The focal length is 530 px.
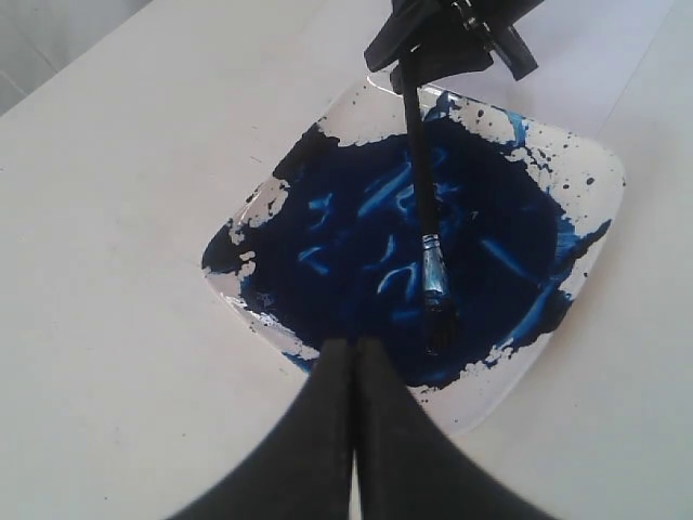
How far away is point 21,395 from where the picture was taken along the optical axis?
38.9 centimetres

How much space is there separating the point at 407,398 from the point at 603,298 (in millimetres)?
279

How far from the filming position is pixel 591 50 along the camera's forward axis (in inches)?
16.99

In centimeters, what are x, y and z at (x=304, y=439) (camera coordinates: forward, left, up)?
(7.7, 0.6, -2.9)

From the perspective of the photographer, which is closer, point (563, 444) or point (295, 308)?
point (563, 444)

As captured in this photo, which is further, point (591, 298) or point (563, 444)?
point (591, 298)

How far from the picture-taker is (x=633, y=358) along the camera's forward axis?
306mm

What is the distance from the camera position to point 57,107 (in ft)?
1.82

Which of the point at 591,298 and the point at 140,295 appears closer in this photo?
the point at 591,298

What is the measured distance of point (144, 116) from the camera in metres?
0.52

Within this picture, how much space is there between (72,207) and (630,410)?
456 mm

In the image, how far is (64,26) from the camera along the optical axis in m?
0.64

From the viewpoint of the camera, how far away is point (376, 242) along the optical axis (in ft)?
1.26

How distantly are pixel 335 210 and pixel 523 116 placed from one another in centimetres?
15.3

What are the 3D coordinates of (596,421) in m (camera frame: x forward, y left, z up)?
(0.294, -0.137, -0.101)

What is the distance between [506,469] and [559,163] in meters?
0.20

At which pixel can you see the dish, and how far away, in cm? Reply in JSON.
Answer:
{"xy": [590, 174], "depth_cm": 35.5}

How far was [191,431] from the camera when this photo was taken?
34.6 cm
